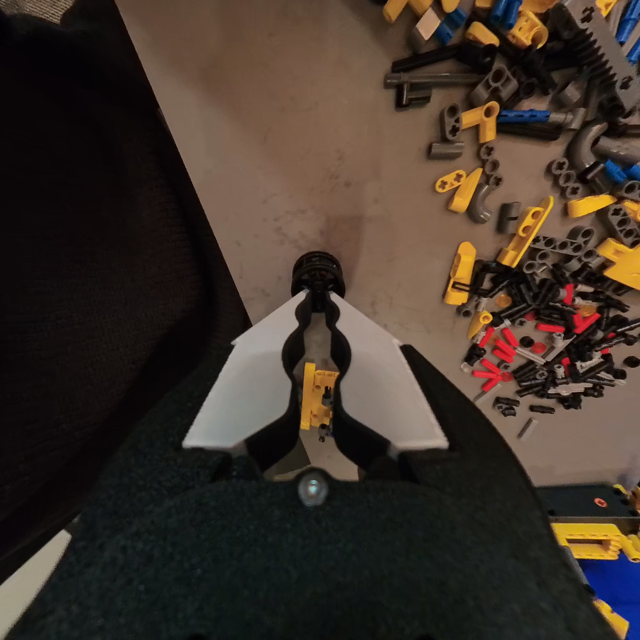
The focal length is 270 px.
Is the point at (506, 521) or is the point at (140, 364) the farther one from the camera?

point at (140, 364)

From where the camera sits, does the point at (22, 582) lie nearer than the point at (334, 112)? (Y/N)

N

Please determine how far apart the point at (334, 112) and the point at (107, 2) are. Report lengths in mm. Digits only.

271

